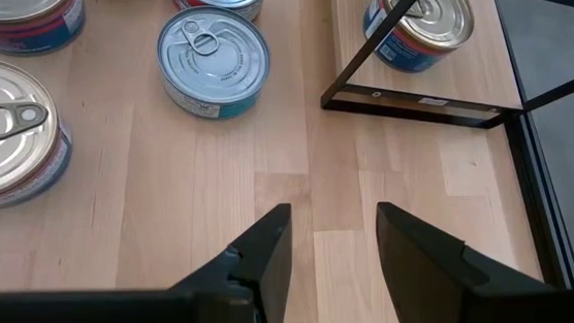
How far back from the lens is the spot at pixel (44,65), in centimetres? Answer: 25.6 cm
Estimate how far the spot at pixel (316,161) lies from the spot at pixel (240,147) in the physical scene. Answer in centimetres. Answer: 6.6 cm
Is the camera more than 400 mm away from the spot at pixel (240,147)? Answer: Nope
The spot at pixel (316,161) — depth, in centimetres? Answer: 29.2 cm
